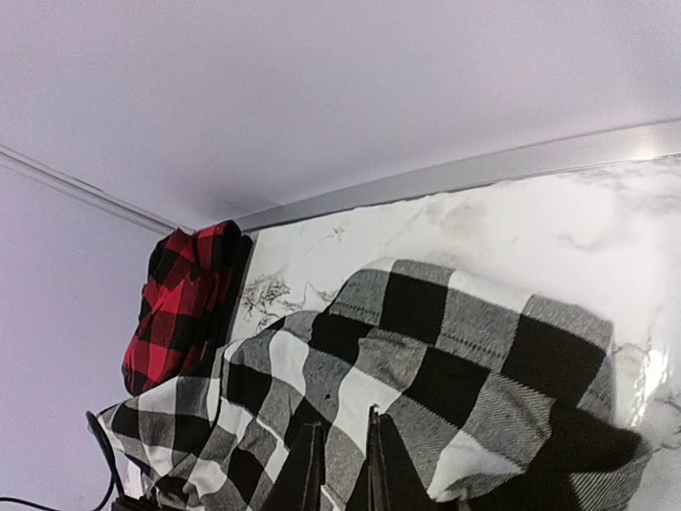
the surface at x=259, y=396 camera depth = 0.268 m
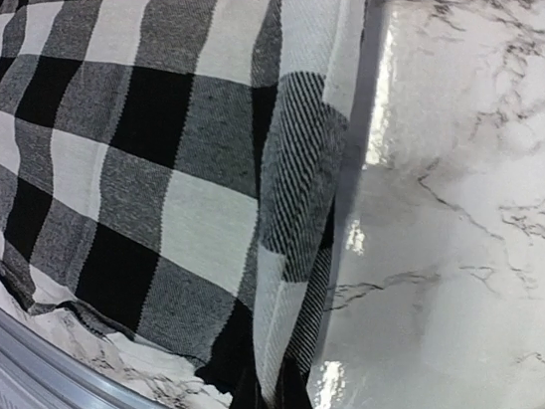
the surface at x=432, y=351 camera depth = 0.111 m
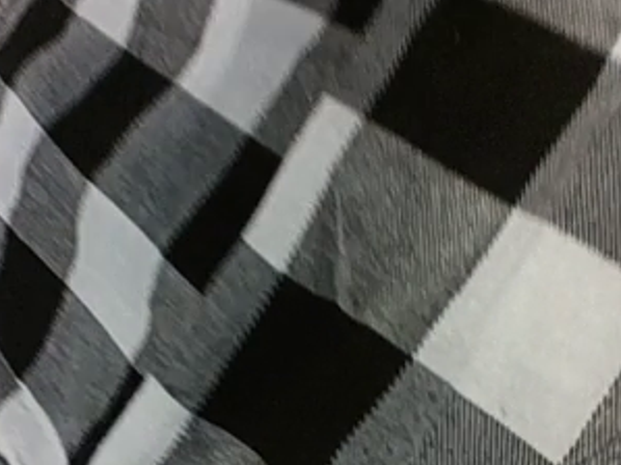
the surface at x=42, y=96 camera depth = 0.247 m
